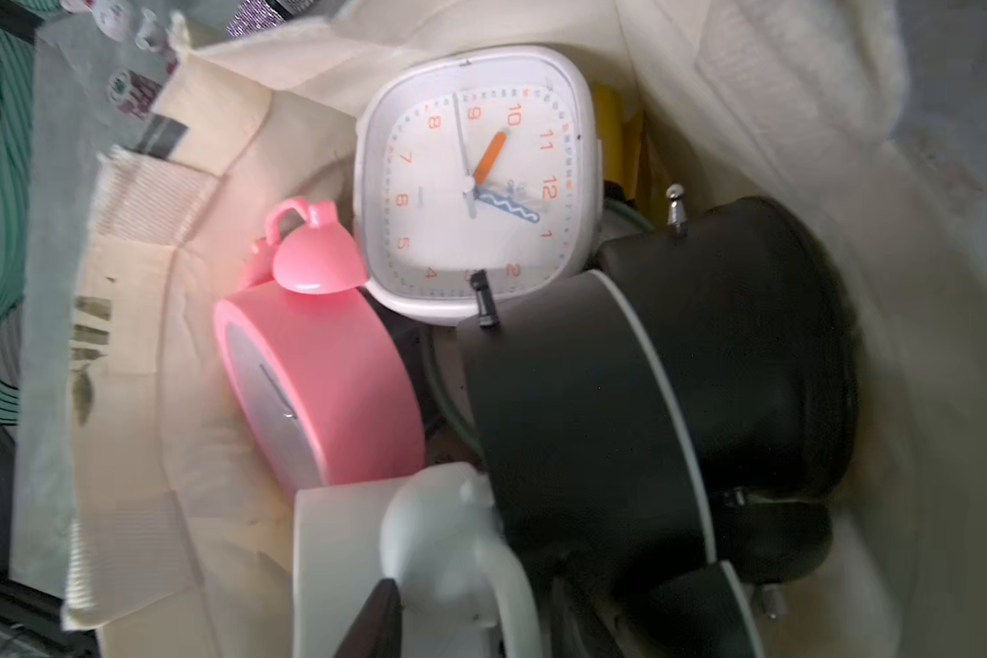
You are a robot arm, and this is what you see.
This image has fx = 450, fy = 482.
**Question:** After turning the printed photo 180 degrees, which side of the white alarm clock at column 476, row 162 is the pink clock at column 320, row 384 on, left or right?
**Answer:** right

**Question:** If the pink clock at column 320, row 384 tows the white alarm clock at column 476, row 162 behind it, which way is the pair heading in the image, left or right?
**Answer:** left

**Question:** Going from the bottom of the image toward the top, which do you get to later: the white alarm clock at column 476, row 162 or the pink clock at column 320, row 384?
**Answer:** the white alarm clock

